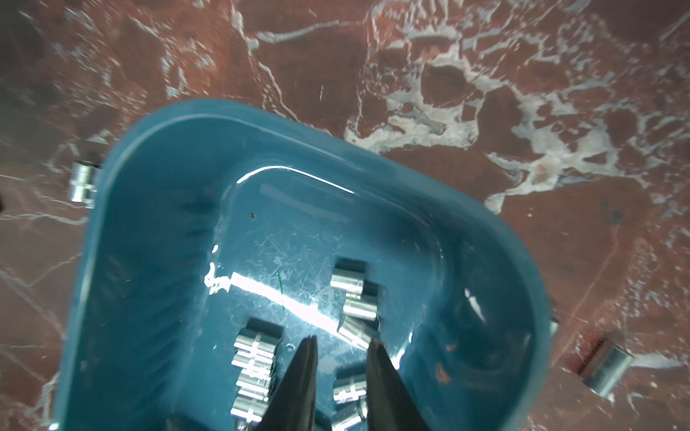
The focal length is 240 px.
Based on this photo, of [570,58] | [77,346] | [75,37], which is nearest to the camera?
[77,346]

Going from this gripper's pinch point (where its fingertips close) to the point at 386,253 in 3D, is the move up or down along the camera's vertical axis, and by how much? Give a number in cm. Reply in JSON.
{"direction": "up", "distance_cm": 2.8}

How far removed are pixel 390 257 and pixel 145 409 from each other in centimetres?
18.1

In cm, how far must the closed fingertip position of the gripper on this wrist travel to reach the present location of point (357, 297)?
4.6

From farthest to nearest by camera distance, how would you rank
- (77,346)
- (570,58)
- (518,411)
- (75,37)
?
(75,37)
(570,58)
(77,346)
(518,411)

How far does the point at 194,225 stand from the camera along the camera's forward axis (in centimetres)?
13.7

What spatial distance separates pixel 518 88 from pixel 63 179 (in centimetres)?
28.7

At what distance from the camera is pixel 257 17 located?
0.135m

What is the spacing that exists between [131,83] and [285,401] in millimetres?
187

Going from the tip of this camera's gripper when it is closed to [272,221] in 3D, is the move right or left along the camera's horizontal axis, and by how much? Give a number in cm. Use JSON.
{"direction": "left", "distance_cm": 4.1}

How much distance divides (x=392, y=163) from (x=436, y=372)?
106 millimetres

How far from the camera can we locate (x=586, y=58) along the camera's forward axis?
0.388 feet

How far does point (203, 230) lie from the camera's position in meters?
0.144

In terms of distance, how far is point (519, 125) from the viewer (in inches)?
4.97

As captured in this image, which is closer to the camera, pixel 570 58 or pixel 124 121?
pixel 570 58

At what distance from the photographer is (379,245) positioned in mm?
142

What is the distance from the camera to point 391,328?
14.8cm

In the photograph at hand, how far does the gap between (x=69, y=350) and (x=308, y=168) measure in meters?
0.127

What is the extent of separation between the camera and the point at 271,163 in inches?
5.57

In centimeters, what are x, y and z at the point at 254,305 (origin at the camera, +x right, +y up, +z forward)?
(-5.5, -5.7, 15.7)

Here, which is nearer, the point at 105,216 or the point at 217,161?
the point at 105,216

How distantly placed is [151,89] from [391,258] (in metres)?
0.175

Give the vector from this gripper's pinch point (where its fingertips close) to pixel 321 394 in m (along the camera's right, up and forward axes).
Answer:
(-0.013, -0.063, 0.066)

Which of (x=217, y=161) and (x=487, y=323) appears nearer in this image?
(x=487, y=323)

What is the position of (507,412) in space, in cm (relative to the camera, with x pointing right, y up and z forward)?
(5.6, -6.2, 8.0)

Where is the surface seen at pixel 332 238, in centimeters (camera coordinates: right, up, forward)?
(-0.4, -1.5, 14.5)

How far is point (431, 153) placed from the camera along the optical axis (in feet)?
0.438
